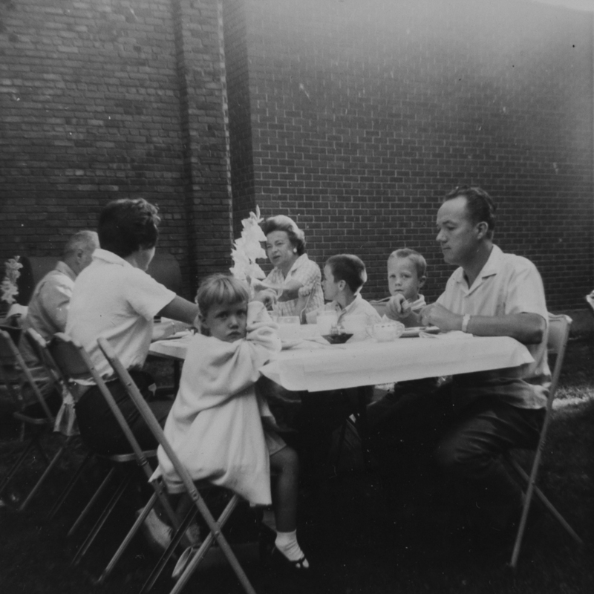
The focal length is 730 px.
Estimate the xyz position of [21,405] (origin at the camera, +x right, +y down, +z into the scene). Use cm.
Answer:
(-168, 66, 448)

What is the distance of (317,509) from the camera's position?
3855 millimetres

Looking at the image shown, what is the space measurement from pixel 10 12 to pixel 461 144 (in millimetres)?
5904

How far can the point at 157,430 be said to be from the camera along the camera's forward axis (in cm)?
264

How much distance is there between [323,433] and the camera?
13.1 feet

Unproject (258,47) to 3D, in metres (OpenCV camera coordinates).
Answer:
(-0.46, -2.94, 8.62)

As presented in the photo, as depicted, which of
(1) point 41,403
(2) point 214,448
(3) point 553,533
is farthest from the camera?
(1) point 41,403

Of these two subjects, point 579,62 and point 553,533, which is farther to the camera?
point 579,62

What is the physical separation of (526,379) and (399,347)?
725 mm

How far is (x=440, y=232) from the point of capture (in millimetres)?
3613

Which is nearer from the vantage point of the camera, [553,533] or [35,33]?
[553,533]

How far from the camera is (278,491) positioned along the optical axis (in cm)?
287

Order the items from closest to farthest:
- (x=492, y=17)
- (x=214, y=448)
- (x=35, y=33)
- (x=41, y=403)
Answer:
(x=214, y=448) → (x=41, y=403) → (x=35, y=33) → (x=492, y=17)

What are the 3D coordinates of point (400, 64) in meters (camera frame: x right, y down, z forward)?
(1.35, -3.02, 9.54)

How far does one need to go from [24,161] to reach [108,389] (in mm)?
6010

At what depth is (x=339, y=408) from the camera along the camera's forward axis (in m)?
3.95

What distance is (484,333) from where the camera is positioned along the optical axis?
3182mm

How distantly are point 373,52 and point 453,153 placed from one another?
5.87ft

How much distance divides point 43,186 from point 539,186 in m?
6.91

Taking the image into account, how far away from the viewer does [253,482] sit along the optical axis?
2.71 metres

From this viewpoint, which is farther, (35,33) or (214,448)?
(35,33)

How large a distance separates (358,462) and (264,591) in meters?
1.72

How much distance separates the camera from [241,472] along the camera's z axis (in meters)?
2.72
